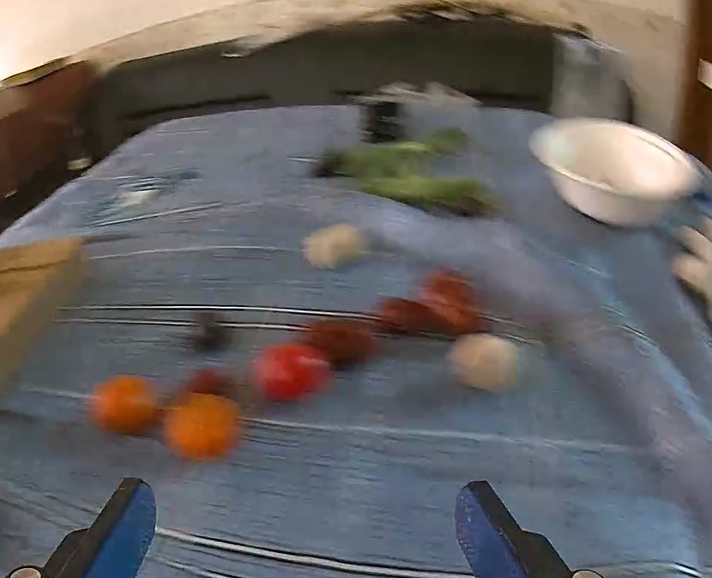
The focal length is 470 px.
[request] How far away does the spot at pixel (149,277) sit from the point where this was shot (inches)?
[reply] 13.6
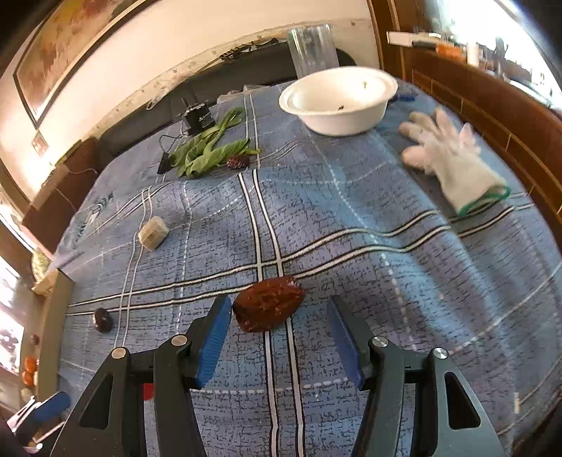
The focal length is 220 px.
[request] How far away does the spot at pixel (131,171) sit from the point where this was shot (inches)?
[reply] 15.7
